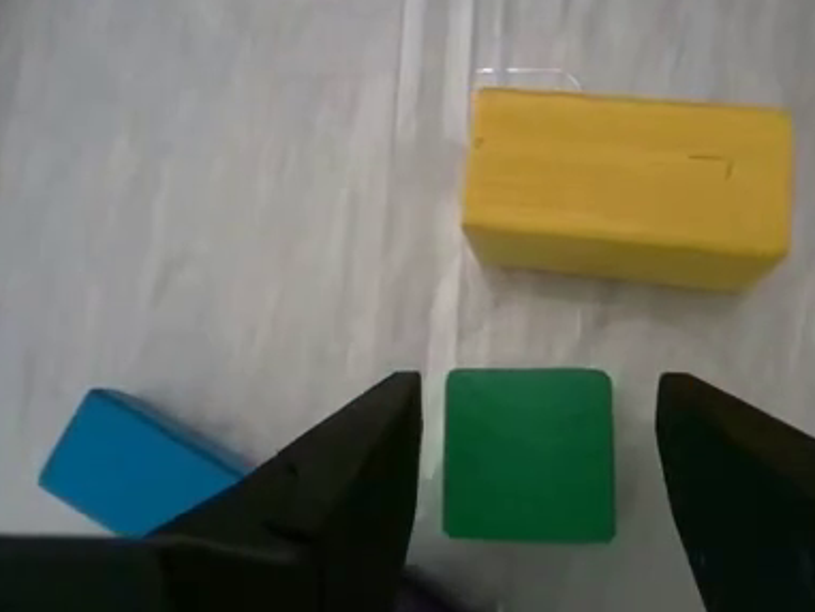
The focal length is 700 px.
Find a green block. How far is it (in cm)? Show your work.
Position in the image: (527, 418)
Edge pixels: (529, 371), (529, 540)
Size in pixels = 540 - 371 = 169 px
Real size: about 2.9 cm
Distance from the camera = focal length * real size / size in pixels = 700 * 2.9 / 169 = 12.0 cm
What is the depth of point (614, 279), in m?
0.16
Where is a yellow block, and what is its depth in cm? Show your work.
Position in the image: (623, 187)
Edge pixels: (467, 177), (789, 203)
Size in pixels = sqrt((789 - 467)^2 + (203 - 177)^2) = 323 px
Real size: about 5.9 cm
Distance from the camera = focal length * real size / size in pixels = 700 * 5.9 / 323 = 12.8 cm
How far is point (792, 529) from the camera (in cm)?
6.8
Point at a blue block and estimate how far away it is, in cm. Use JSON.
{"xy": [133, 471], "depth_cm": 14.6}
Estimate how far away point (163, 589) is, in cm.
3.7
